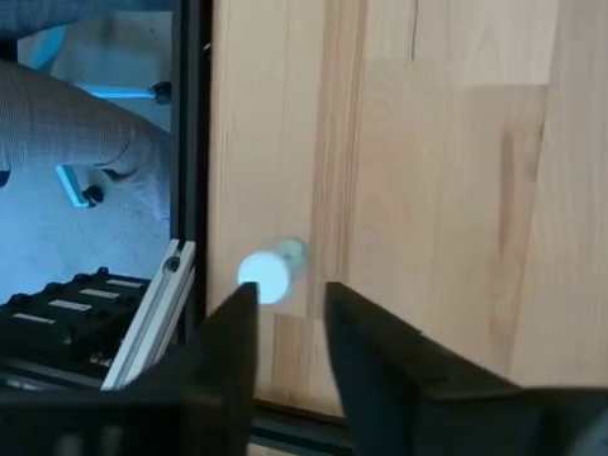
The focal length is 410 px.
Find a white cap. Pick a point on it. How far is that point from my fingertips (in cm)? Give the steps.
Where the fingertips would meet: at (298, 295), depth ~ 10.9 cm
White cap: at (265, 267), depth ~ 20.4 cm
Forward = object depth - fingertip depth = 20.4 - 10.9 = 9.5 cm
Right of the fingertips ~ -0.7 cm
Down from the fingertips ~ 0.2 cm
Distance = sqrt(forward**2 + right**2 + down**2) = sqrt(9.5**2 + (-0.7)**2 + 0.2**2) = 9.5 cm
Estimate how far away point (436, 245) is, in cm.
23.7
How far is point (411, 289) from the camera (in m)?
0.245
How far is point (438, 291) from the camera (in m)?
0.240
